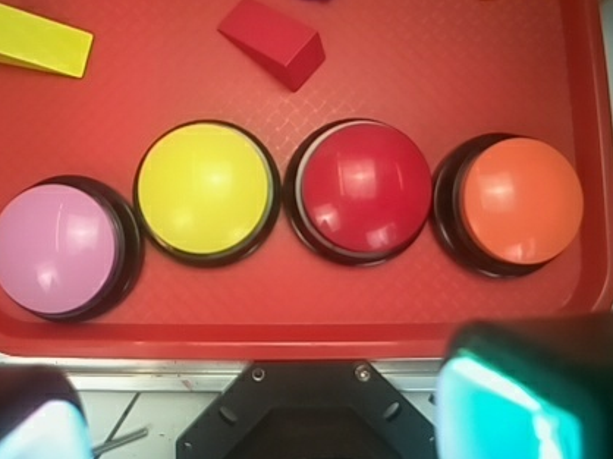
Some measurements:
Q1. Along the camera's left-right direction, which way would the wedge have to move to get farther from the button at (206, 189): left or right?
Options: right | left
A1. left

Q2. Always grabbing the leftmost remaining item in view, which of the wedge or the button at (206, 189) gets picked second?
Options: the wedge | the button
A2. the button

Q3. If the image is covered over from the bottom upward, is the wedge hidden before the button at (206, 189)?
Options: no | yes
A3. no

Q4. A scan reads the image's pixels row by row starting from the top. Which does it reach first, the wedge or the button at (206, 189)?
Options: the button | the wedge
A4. the wedge

